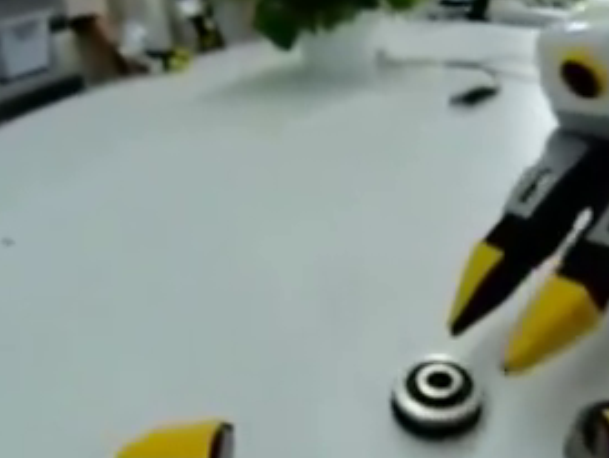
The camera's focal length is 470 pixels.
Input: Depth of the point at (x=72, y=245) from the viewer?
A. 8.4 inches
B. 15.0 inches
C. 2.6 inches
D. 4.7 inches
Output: B
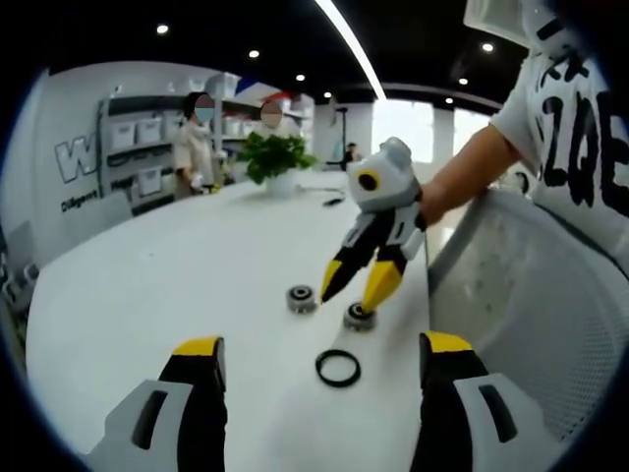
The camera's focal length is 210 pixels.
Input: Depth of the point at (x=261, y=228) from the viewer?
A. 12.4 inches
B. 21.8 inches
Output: B
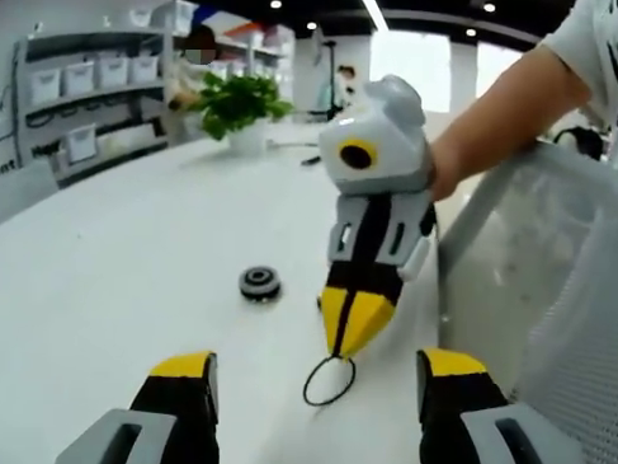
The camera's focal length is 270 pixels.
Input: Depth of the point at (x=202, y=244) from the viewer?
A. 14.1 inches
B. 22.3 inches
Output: A
